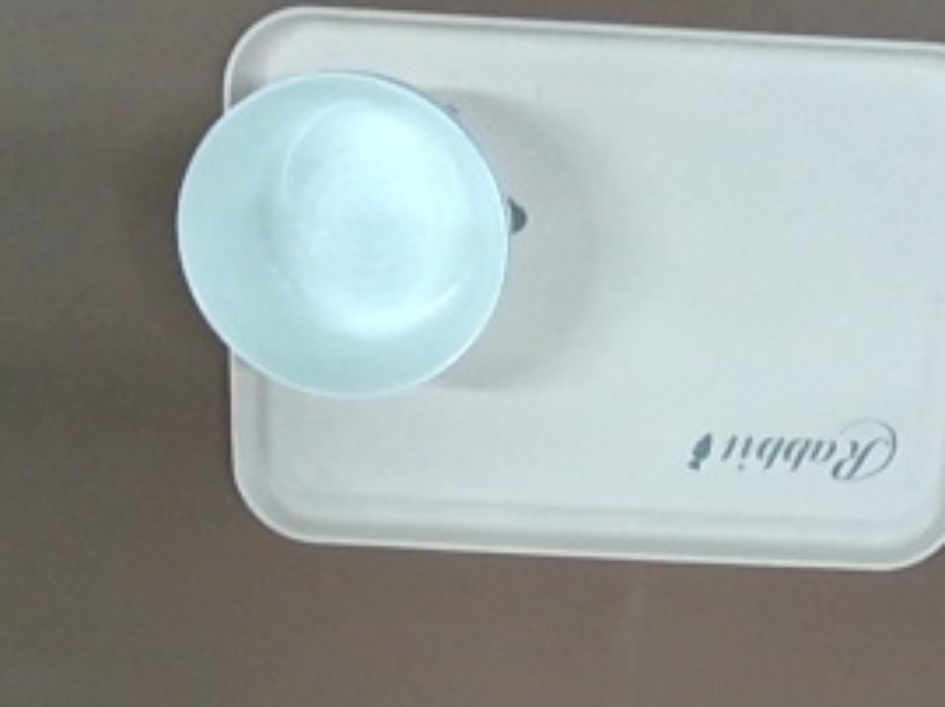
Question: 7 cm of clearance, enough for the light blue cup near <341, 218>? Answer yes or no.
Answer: no

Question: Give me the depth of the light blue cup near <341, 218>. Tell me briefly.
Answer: The range from the camera to the light blue cup near <341, 218> is 52.7 cm.

